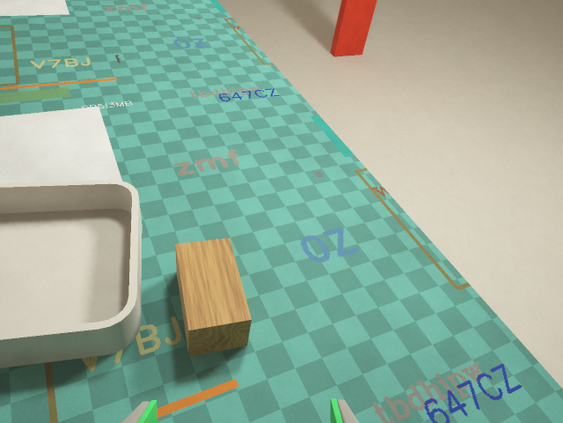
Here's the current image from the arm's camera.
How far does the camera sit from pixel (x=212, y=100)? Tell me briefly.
Around 38.6 cm.
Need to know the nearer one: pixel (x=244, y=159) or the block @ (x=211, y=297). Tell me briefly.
Looks like the block @ (x=211, y=297).
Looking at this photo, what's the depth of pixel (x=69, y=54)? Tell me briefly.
The depth is 41.0 cm.
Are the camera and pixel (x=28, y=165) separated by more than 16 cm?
yes
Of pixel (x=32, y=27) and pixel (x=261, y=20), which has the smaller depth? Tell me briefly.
Pixel (x=32, y=27) is nearer.
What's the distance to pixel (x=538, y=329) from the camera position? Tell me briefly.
122.3 cm or so.
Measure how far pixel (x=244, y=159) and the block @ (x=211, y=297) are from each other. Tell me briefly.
Approximately 14.6 cm.
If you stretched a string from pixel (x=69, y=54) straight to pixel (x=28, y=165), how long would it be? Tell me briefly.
~16.6 cm
